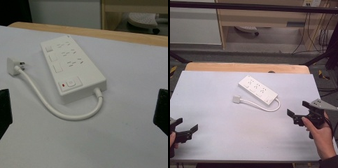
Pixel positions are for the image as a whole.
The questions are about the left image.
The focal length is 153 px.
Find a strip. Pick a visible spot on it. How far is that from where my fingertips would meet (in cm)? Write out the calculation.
Where the fingertips would meet: pixel (80, 92), depth ~ 11.2 cm
Strip: pixel (71, 68), depth ~ 30.1 cm
Forward = object depth - fingertip depth = 30.1 - 11.2 = 18.9 cm
Right of the fingertips ~ -0.4 cm
Down from the fingertips ~ -3.6 cm
Distance = sqrt(forward**2 + right**2 + down**2) = sqrt(18.9**2 + (-0.4)**2 + (-3.6)**2) = 19.2 cm
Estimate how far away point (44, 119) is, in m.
0.252
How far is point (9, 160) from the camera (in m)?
0.209
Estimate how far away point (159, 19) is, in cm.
183.1
